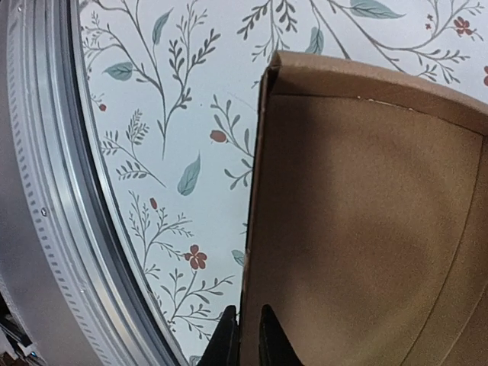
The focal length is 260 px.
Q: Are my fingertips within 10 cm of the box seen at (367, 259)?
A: yes
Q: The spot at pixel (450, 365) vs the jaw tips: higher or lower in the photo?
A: lower
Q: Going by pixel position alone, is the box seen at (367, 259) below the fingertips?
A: no
